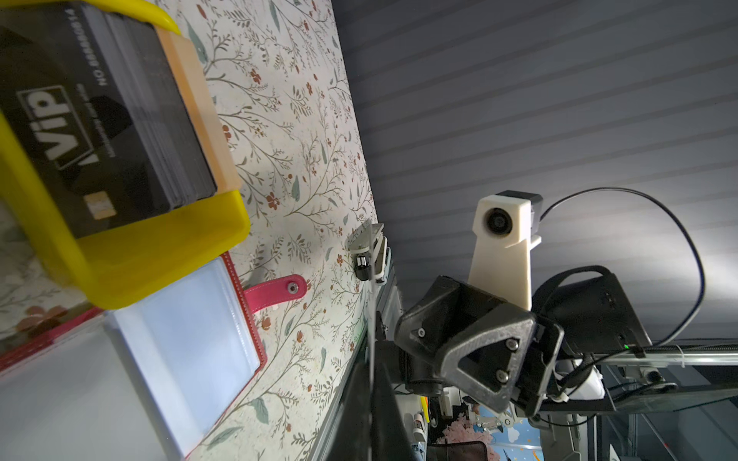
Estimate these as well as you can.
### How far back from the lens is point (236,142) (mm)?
239 millimetres.

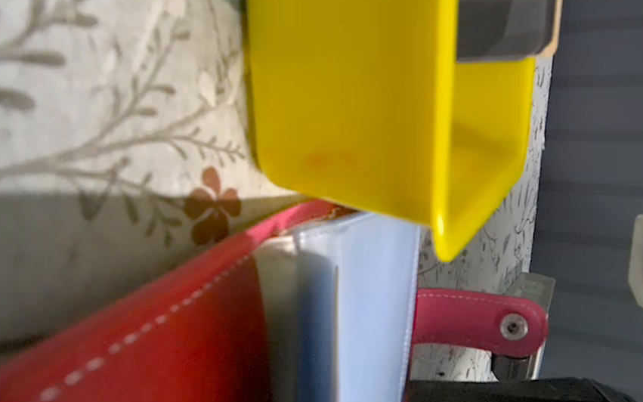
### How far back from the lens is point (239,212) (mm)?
101 millimetres.

